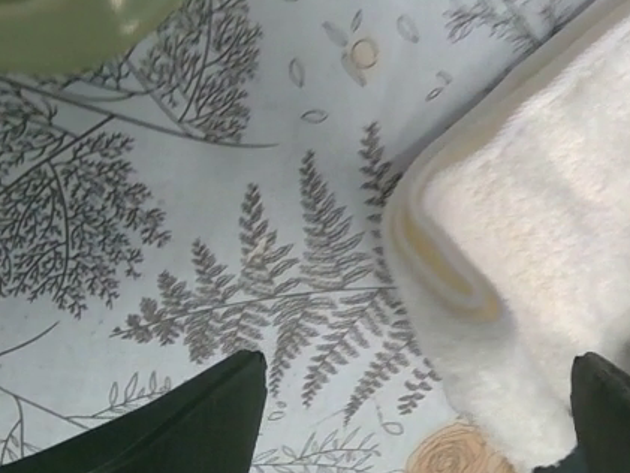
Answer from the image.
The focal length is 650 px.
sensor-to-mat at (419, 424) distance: 9 inches
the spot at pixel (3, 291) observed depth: 7 inches
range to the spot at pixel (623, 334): 9 inches
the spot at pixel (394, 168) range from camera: 7 inches
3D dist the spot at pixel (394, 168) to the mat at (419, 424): 4 inches
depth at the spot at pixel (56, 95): 6 inches
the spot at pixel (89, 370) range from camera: 7 inches
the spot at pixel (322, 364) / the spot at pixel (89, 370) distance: 3 inches
